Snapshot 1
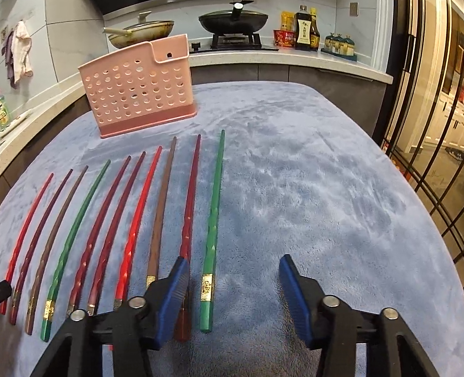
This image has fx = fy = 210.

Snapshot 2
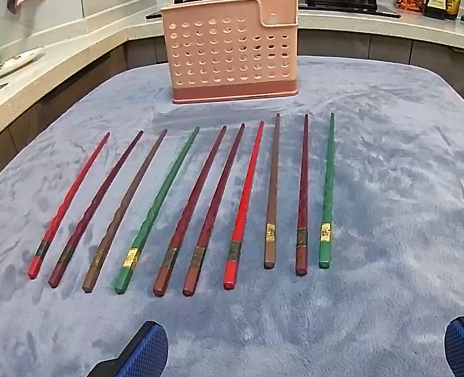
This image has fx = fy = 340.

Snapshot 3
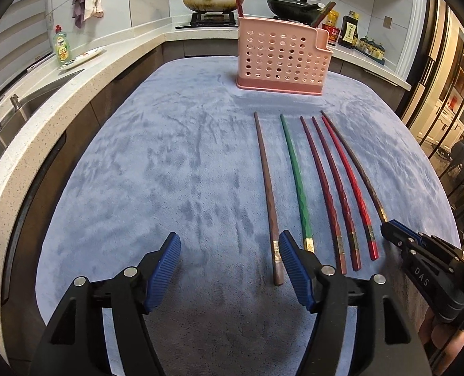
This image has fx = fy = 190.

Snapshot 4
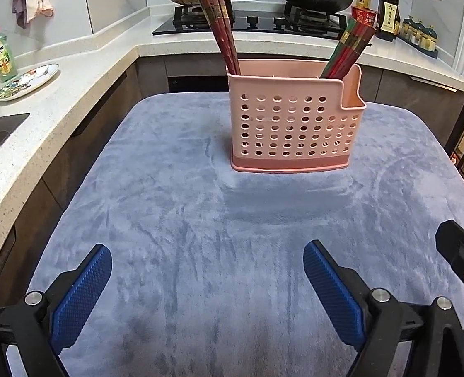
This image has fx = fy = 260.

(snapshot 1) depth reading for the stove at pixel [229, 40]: 84 centimeters
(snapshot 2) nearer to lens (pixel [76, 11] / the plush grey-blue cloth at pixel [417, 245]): the plush grey-blue cloth at pixel [417, 245]
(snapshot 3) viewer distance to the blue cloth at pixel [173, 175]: 20 centimeters
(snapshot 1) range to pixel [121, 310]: 6 centimeters
